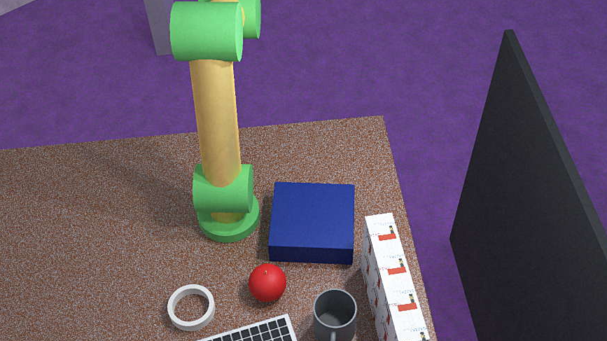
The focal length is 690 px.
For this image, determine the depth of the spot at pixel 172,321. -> 1.39m
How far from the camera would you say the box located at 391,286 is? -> 1.23m
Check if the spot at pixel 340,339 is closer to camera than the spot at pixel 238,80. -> Yep
